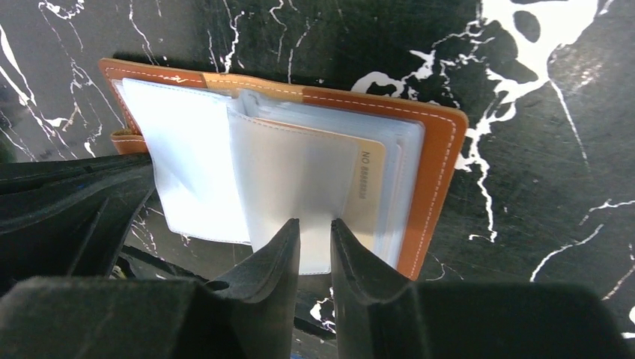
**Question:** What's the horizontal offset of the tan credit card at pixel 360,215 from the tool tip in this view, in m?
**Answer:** 0.020 m right

